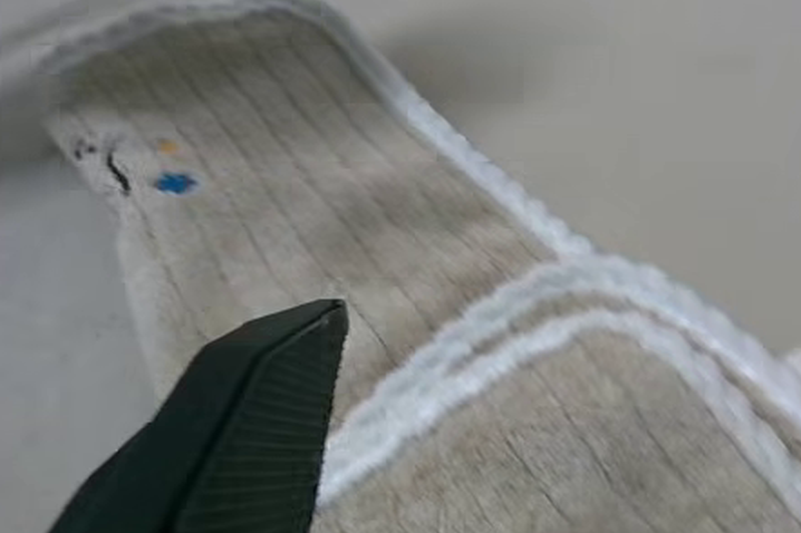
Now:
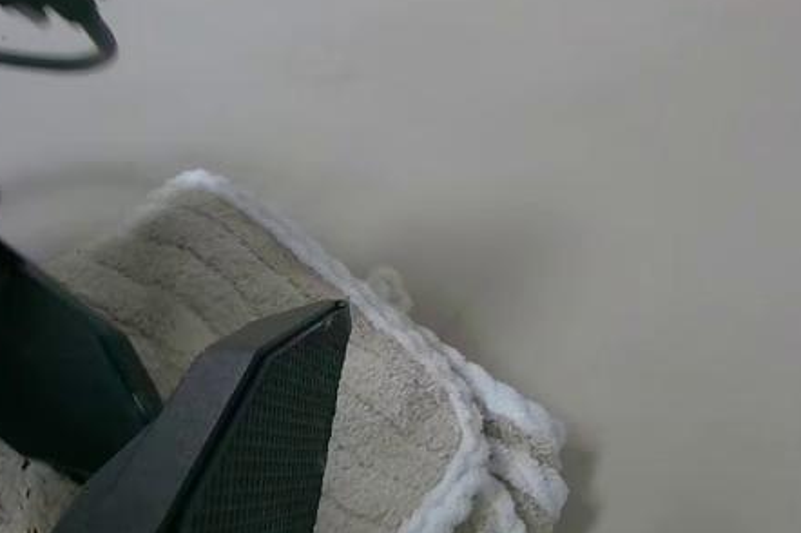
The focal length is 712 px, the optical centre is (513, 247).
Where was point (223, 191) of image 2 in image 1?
moved
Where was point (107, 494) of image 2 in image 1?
on the gripper
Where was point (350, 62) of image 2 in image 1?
[740, 49]
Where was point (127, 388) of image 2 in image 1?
moved
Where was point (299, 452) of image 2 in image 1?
on the gripper
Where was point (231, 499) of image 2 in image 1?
on the gripper
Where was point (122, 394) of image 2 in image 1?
moved
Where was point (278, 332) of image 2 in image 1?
on the gripper
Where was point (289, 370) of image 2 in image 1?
on the gripper
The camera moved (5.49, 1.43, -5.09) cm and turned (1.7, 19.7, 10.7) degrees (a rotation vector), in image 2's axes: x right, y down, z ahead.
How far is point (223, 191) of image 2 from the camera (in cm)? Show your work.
Match in image 1: it moved, so can't triangulate
Depth by eye ≈ 20.4 cm
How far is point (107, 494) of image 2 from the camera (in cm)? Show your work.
Match in image 1: it moves with the camera, so can't triangulate
Depth by eye ≈ 6.0 cm
